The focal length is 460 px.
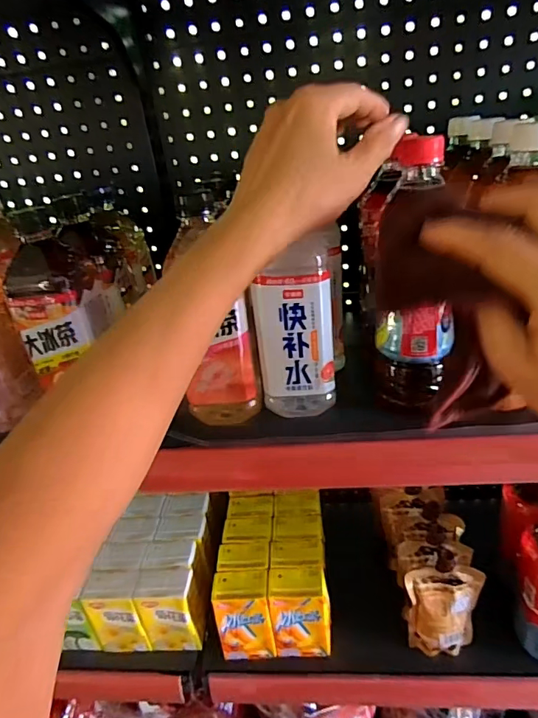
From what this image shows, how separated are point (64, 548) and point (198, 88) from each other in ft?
1.655

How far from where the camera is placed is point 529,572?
505 mm

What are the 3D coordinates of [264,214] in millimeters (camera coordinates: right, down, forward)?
(-3, -79, 251)

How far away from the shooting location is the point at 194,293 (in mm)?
236

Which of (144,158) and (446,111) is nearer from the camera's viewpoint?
(446,111)

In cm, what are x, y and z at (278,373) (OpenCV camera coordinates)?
(0.8, 1.2, 39.8)

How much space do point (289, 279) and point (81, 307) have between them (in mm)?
177

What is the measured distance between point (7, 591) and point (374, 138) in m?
0.310

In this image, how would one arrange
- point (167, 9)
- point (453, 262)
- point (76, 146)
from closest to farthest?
point (453, 262), point (167, 9), point (76, 146)

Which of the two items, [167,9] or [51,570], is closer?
[51,570]

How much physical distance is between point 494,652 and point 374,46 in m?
0.687

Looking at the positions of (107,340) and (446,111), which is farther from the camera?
(446,111)

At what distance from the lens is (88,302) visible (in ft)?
1.300

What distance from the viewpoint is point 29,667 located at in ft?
0.648

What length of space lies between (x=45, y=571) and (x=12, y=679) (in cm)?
4.0

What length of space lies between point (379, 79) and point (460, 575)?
496 mm

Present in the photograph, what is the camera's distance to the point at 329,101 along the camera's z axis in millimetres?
270

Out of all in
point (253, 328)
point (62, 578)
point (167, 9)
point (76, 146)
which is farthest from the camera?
point (76, 146)

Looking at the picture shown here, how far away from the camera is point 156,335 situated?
0.236 m

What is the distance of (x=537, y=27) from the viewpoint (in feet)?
1.567

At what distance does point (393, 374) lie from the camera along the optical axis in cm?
40.4

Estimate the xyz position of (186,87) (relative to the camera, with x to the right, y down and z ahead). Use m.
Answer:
(-0.094, -0.311, 0.528)

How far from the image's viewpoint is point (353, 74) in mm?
359
